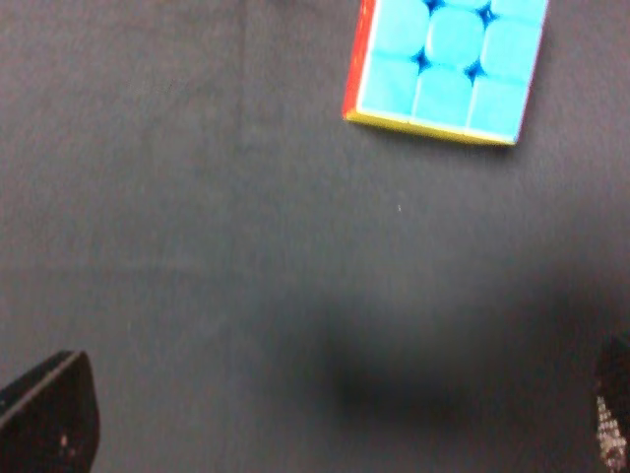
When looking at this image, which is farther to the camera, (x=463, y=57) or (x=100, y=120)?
(x=100, y=120)

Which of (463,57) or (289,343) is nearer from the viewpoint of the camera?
(463,57)

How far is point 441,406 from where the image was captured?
283 millimetres

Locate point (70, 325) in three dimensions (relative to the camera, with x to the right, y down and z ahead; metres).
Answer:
(-0.108, 0.041, 0.268)

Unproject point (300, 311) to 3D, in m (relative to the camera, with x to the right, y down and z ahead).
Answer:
(-0.006, 0.036, 0.273)

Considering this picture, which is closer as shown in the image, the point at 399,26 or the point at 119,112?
the point at 399,26

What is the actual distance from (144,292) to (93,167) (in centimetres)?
5.9

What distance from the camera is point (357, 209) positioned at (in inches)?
10.57

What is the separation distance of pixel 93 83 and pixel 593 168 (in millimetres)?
223

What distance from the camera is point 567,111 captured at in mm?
268

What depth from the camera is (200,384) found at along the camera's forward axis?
0.275 meters

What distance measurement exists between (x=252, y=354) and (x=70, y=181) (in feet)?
0.361

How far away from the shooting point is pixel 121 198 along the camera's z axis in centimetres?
26.2

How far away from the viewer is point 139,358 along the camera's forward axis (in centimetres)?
27.2

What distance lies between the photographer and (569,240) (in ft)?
0.905

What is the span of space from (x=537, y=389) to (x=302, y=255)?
0.128 metres

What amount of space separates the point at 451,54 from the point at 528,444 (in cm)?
18.7

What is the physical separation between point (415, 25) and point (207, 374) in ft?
0.569

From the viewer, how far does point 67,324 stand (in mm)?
268

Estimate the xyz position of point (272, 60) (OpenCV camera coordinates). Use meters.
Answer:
(-0.018, -0.074, 0.259)

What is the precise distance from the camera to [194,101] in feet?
0.850
